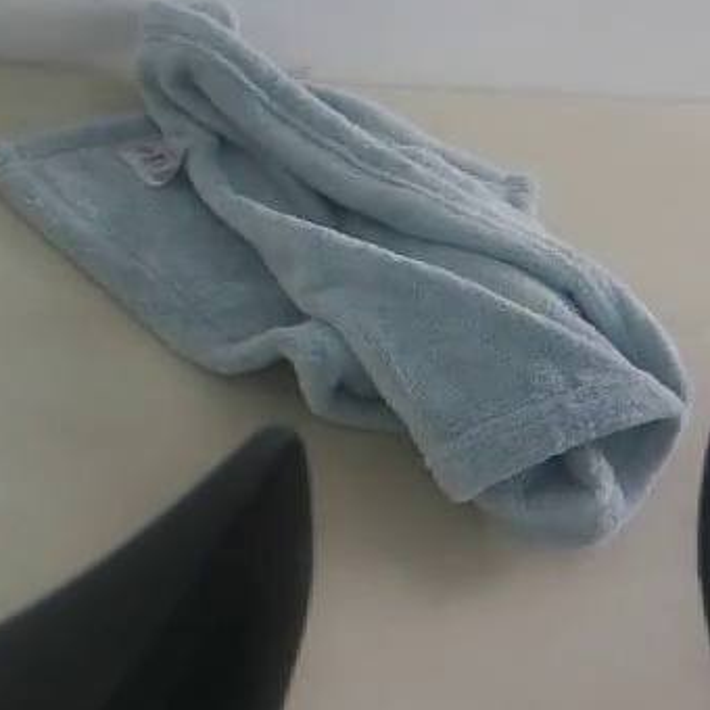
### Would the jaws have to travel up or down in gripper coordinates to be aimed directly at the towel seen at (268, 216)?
down

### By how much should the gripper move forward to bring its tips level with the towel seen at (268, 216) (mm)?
373 mm

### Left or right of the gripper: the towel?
left

